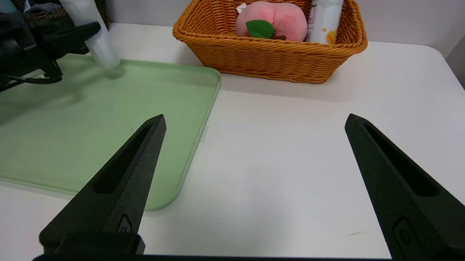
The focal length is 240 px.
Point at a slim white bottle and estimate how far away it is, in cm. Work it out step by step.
Position in the image: (323, 18)
Endpoints: (309, 17), (338, 23)
Apparent size = sqrt((338 - 309)^2 + (23 - 17)^2) = 30 px
Physical size ≈ 4.9 cm
Distance = focal length * physical size / apparent size = 240 * 4.9 / 30 = 39.2 cm
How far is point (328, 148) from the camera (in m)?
0.32
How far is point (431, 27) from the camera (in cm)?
46.0
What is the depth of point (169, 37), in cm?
52.7
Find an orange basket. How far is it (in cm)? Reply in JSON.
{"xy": [296, 62], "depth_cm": 36.3}
